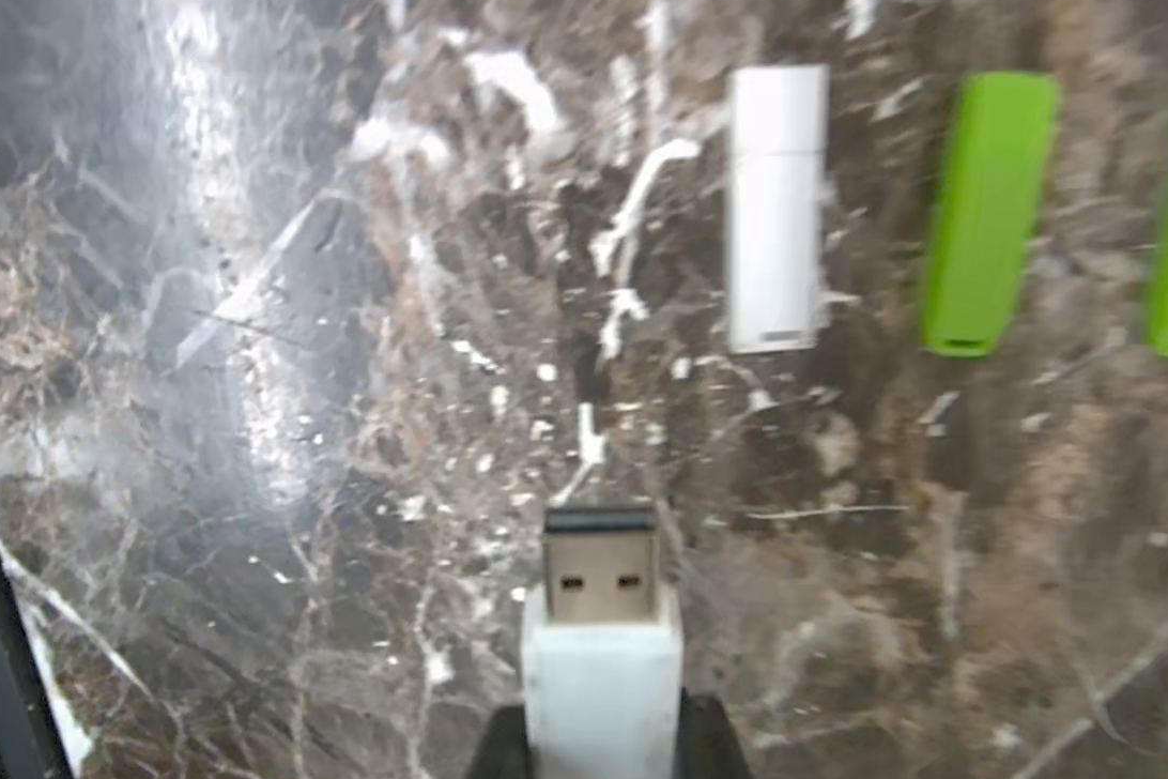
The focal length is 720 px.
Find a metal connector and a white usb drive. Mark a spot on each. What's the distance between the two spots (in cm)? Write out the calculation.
Metal connector: at (599, 578), depth ≈ 8.0 cm
White usb drive: at (595, 692), depth ≈ 8.2 cm
Offset across the image ≈ 1.3 cm
Depth offset = 8.2 − 8.0 = 0.2 cm
Distance = √(offset across the image² + depth offset²) = √(1.3² + 0.2²) = 1.3 cm
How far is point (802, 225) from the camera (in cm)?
15.2
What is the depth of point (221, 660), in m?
0.17
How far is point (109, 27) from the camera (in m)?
0.13
